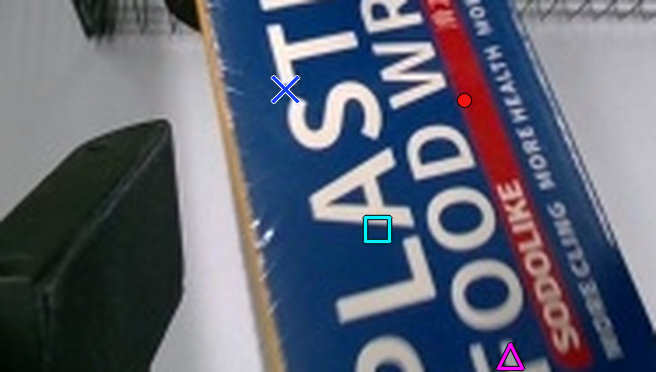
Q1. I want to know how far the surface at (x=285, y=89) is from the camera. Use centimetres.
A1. 11.8 centimetres

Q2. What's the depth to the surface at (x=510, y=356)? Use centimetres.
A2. 10.2 centimetres

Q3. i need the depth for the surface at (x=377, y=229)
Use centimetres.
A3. 10.9 centimetres

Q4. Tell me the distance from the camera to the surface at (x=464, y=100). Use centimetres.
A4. 11.6 centimetres

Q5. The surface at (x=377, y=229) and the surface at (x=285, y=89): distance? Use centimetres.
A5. 2.7 centimetres

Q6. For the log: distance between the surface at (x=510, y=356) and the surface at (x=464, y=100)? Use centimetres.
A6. 3.8 centimetres

